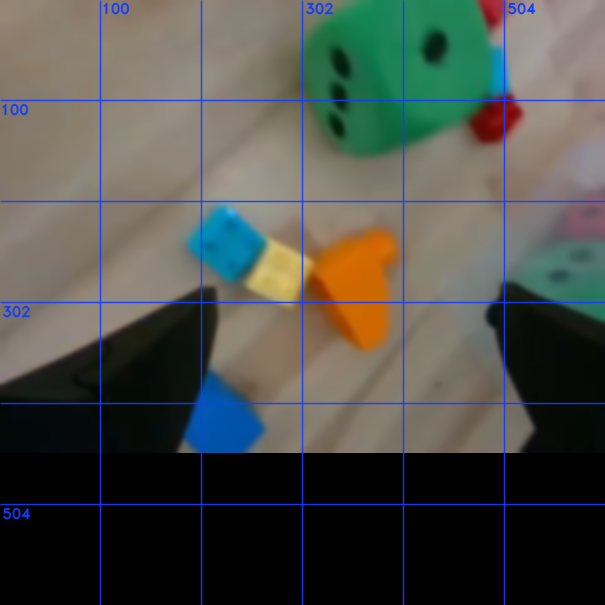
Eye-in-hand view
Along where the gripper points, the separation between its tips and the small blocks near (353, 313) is 12.2 cm.
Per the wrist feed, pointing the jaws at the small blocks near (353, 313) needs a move down.
